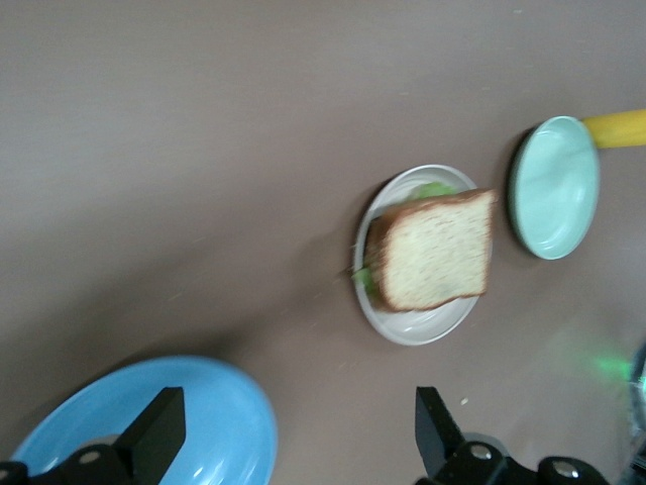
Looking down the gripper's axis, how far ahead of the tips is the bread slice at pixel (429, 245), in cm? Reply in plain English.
The bread slice at pixel (429, 245) lies ahead of the gripper tips, along the gripper axis, by 22 centimeters.
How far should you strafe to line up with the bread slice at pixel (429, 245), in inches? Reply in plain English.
The left/right gap between the gripper fingers and the bread slice at pixel (429, 245) measures 4 inches right.
